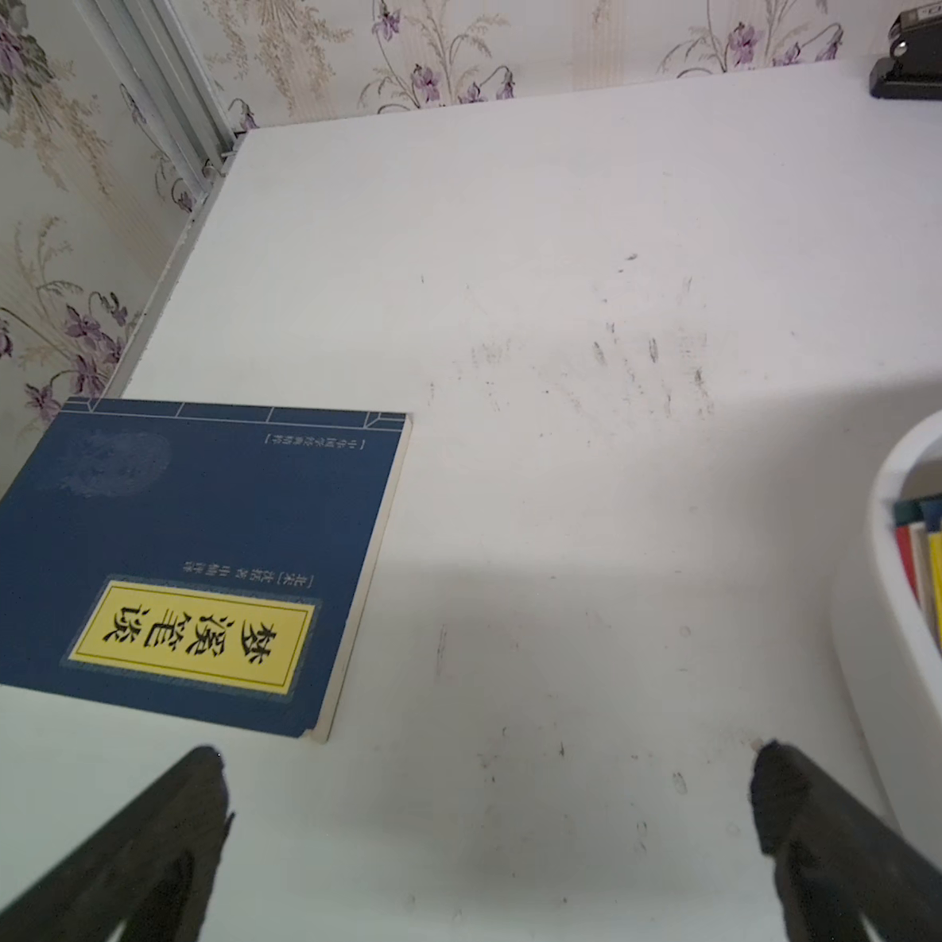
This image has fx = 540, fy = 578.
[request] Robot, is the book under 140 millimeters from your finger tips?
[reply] No
